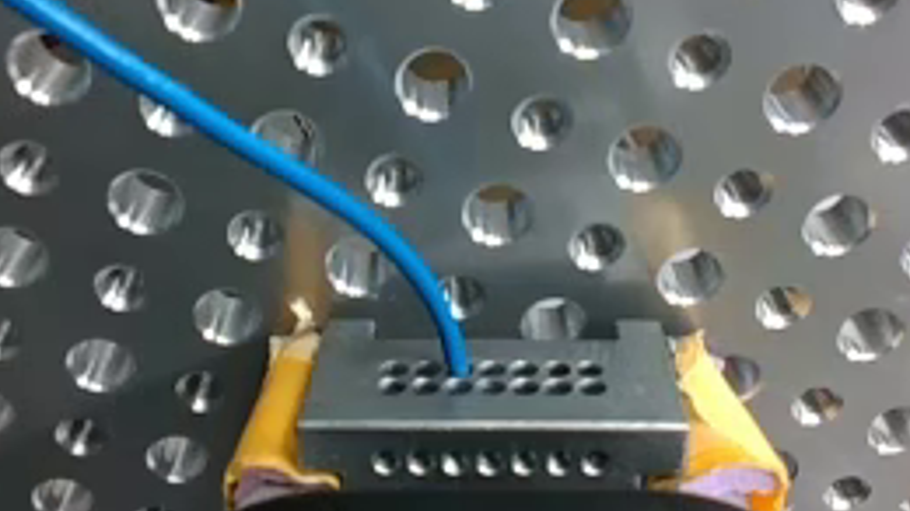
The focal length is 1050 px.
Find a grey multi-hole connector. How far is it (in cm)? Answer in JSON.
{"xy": [561, 418], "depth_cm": 10.8}
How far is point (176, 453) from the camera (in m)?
0.159
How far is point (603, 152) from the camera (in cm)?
13.2
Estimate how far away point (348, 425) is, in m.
0.108
